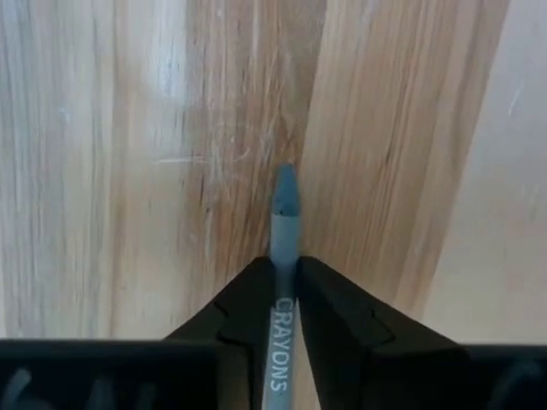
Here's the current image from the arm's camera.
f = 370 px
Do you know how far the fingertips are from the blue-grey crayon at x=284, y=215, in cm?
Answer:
2.0 cm
